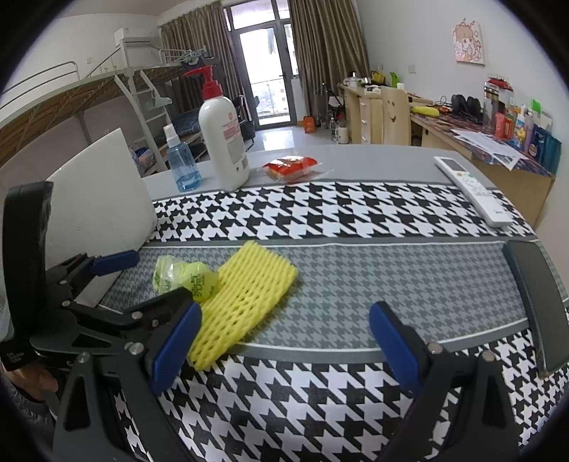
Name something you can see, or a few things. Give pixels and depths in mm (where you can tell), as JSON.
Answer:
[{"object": "dark phone", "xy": [537, 298]}, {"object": "houndstooth cloth", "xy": [320, 220], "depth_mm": 240}, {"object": "blue spray bottle", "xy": [181, 160], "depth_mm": 330}, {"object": "white remote", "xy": [473, 188]}, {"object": "pack", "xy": [185, 279], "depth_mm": 155}, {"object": "sleeve", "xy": [245, 300], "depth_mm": 160}]

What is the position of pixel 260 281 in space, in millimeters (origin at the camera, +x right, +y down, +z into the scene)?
(-19, 32, 170)

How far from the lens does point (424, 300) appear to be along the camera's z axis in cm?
14.6

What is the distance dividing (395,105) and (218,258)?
100.0cm

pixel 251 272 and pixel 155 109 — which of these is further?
pixel 155 109

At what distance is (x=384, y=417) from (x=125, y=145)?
0.370 m

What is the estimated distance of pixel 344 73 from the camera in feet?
8.421

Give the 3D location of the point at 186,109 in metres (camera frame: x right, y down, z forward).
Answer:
(-1.820, -2.435, 3.150)

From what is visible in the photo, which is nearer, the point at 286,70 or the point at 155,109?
the point at 155,109

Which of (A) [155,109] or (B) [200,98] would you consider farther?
(B) [200,98]

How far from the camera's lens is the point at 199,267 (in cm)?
16.3

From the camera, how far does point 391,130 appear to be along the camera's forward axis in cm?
90.3

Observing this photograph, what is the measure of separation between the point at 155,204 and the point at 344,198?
33.2cm

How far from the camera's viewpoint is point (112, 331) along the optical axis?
88 mm

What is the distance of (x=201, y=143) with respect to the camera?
2.794 m

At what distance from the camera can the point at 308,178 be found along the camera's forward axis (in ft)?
1.028

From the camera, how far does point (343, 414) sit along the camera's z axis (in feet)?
0.330
